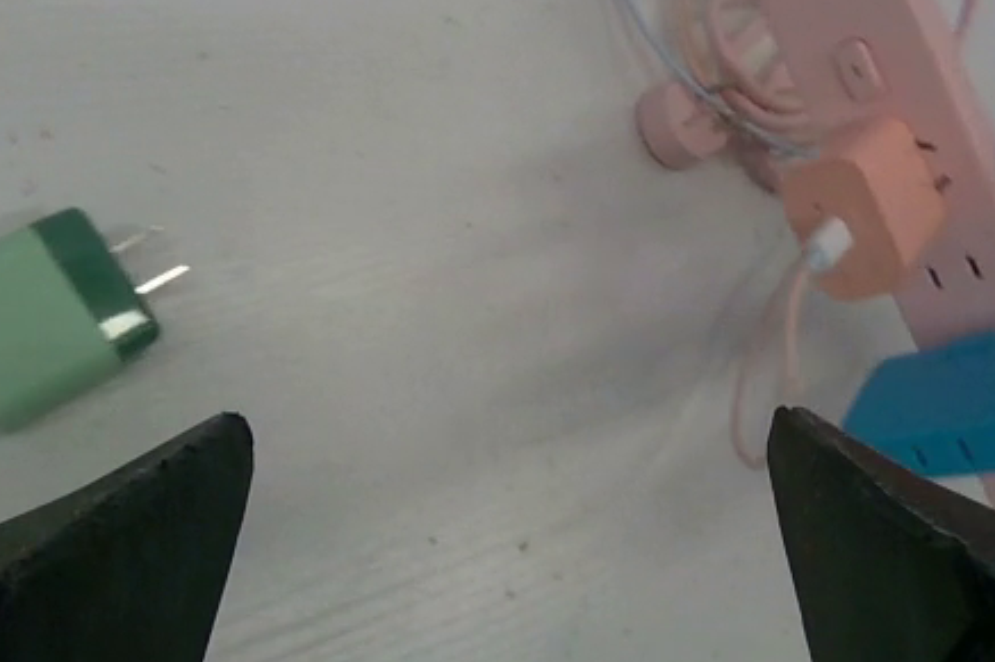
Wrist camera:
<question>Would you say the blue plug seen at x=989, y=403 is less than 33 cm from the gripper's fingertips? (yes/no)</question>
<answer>yes</answer>
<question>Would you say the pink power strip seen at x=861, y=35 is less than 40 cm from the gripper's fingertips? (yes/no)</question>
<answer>yes</answer>
